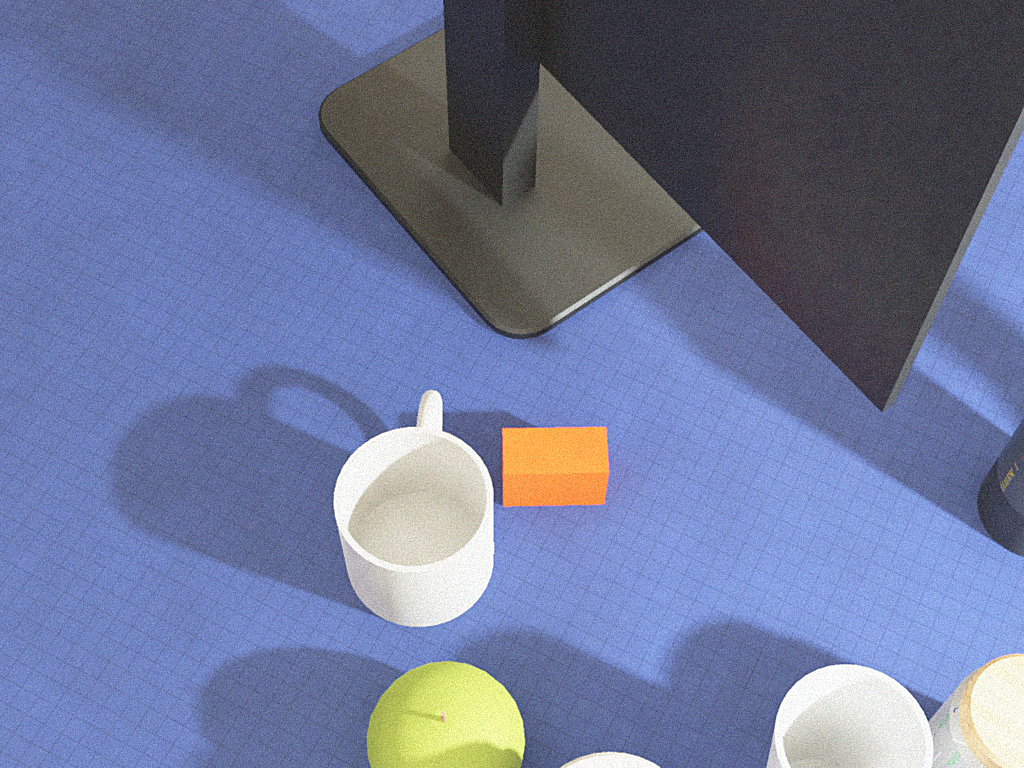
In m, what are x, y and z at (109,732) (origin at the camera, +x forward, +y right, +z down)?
(0.801, -0.206, 0.178)

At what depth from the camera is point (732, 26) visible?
2.233 feet

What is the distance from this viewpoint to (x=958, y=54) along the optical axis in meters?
0.567

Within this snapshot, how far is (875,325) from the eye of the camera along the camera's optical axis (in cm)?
71.8

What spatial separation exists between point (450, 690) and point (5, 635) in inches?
9.93

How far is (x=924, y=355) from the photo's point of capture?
0.913 m

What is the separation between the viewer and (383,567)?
30.08 inches

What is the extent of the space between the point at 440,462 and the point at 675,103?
0.223 meters

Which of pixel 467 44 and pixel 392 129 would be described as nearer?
pixel 467 44

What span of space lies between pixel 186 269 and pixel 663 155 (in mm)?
309

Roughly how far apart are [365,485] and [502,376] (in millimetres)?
121

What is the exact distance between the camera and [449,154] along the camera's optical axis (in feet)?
3.174

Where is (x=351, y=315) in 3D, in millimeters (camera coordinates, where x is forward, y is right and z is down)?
(922, -95, -40)

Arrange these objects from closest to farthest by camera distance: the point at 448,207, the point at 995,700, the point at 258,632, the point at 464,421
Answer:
the point at 995,700
the point at 258,632
the point at 464,421
the point at 448,207

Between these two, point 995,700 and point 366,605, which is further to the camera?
point 366,605

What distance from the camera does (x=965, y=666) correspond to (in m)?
0.822

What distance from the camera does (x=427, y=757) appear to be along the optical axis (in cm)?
72.8
